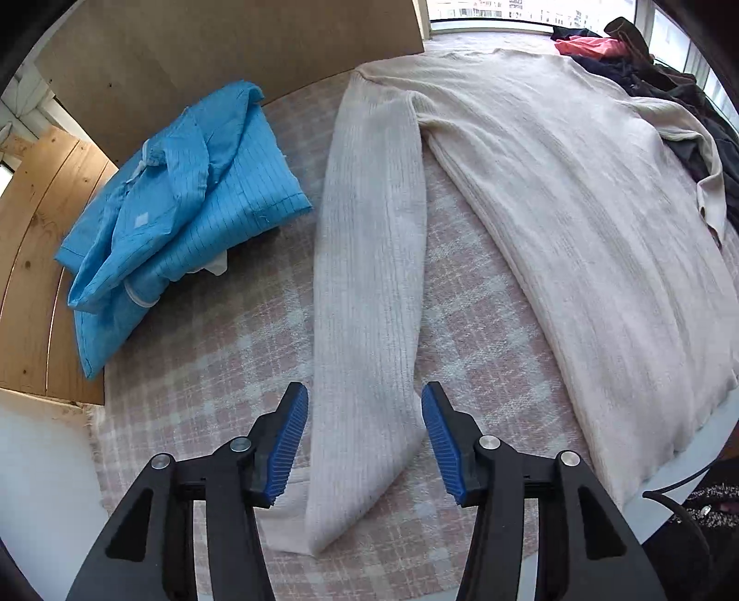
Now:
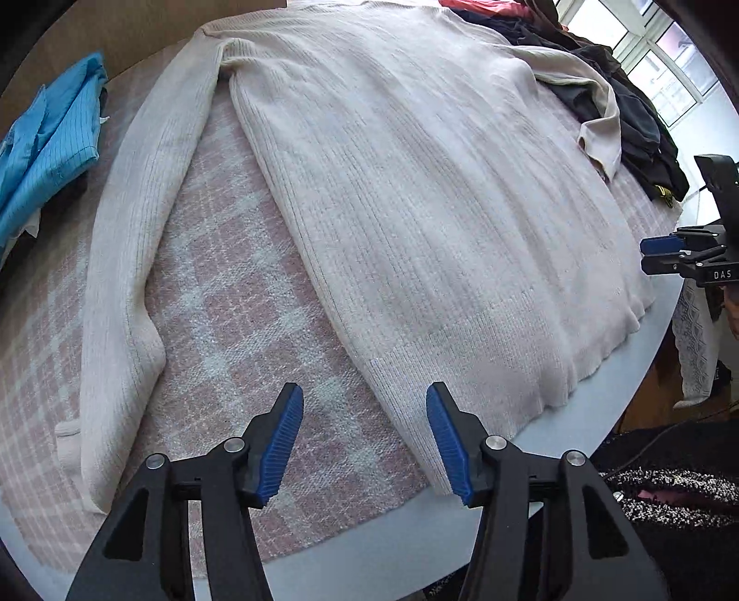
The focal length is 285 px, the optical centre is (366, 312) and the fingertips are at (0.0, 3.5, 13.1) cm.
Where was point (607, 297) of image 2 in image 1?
[718, 362]
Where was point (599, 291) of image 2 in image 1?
[715, 358]
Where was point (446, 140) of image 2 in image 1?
[626, 232]
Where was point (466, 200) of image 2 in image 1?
[645, 293]
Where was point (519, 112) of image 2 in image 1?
[661, 189]
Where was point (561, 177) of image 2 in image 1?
[694, 256]
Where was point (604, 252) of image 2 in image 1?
[719, 322]
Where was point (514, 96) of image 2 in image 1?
[655, 172]
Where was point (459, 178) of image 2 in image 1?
[640, 273]
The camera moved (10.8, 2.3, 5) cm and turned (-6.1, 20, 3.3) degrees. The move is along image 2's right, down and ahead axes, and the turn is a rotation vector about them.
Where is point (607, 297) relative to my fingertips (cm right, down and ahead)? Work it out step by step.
Same point in image 1: (718, 362)
Lens distortion: too large to triangulate
Depth ≈ 14.1 cm
Right of the camera ≈ 16.3 cm
Down from the camera ≈ -1.0 cm
Offset = (right, down, depth) − fingertips = (16.3, -1.0, 14.1) − (0.0, 3.5, 13.1) = (16.3, -4.5, 1.0) cm
Would closing now pinch that exact spot? no
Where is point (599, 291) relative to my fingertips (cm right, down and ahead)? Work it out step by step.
Same point in image 1: (715, 358)
Lens distortion: too large to triangulate
Depth ≈ 14.1 cm
Right of the camera ≈ 15.4 cm
Down from the camera ≈ -1.4 cm
Offset = (right, down, depth) − fingertips = (15.4, -1.4, 14.1) − (0.0, 3.5, 13.1) = (15.4, -4.9, 1.0) cm
Would closing now pinch that exact spot? no
